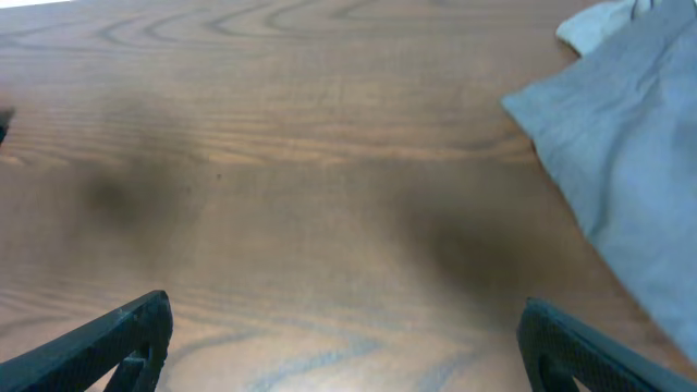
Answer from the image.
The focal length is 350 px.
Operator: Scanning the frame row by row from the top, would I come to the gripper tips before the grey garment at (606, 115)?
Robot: nope
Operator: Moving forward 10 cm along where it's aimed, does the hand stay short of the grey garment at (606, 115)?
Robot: yep
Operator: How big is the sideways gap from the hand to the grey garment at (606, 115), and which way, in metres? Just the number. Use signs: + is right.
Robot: +0.257
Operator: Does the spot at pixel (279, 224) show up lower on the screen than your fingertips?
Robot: nope
